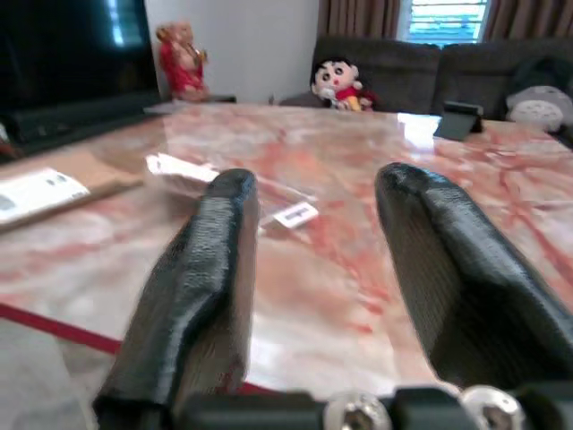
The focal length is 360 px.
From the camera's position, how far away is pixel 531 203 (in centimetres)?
45.6

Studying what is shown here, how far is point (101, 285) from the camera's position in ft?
1.003

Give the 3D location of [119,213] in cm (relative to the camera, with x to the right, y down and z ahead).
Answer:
(-19.7, 0.5, 42.4)

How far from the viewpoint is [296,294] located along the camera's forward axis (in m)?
0.296

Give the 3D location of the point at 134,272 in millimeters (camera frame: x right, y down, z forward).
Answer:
(-135, 56, 320)

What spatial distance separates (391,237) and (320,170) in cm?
46.6

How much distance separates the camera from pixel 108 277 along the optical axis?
315 millimetres

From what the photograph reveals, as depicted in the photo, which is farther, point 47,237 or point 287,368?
point 47,237

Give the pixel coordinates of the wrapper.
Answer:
[192,171]

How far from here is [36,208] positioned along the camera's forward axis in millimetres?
414

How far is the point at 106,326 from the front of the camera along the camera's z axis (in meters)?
0.264

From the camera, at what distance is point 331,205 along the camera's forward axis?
44.1 cm

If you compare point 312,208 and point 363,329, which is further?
point 312,208

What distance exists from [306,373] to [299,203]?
23.8 cm

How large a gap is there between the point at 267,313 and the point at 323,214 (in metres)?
0.171

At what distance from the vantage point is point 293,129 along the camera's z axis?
0.795 meters

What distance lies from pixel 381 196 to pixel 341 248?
0.266 meters

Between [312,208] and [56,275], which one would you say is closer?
[56,275]
